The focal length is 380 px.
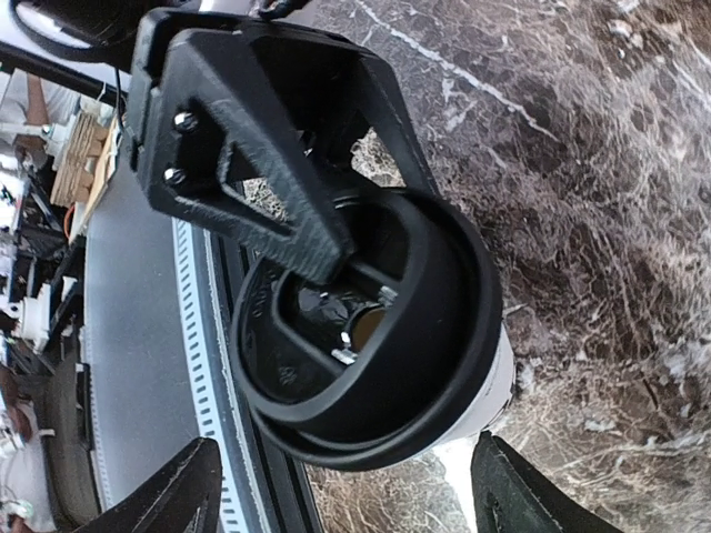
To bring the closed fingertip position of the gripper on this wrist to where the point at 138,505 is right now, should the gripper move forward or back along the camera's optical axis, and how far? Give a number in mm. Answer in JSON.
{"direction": "back", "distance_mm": 37}

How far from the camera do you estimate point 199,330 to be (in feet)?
1.15

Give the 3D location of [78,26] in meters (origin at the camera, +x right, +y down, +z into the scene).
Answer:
(-0.122, -0.110, 0.120)

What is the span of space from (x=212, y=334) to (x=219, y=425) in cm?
8.4

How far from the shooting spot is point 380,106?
5.25 inches

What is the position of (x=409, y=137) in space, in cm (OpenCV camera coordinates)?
(2.3, -4.7, 13.1)

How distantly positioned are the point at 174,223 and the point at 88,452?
492mm

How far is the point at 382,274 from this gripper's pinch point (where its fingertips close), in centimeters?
5.1

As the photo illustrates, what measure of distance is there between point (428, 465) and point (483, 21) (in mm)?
302

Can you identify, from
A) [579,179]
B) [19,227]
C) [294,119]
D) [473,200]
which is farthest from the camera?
[19,227]

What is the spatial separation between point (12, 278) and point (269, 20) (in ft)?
11.17

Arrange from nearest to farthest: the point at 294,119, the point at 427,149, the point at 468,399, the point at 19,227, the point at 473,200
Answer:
the point at 468,399 < the point at 294,119 < the point at 473,200 < the point at 427,149 < the point at 19,227

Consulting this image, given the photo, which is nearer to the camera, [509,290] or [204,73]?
[204,73]

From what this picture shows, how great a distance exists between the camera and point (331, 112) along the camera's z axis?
15.1 cm

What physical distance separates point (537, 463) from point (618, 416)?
4.9cm

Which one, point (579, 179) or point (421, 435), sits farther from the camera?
point (579, 179)

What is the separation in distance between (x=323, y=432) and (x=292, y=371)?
0.02 m

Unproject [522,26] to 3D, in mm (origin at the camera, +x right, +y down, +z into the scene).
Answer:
(123, -166, 207)

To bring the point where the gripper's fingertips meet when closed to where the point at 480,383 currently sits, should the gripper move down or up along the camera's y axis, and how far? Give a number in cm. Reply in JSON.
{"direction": "up", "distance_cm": 2.5}

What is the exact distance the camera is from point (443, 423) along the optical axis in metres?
0.08

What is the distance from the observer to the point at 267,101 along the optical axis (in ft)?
0.32

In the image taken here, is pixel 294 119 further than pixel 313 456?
Yes

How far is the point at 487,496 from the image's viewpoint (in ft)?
0.27

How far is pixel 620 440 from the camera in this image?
0.14 metres

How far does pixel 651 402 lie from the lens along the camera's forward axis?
13.6cm

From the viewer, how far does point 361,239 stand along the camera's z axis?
0.344 feet

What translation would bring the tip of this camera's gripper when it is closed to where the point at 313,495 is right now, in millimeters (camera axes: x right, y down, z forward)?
(-23, 114, 148)
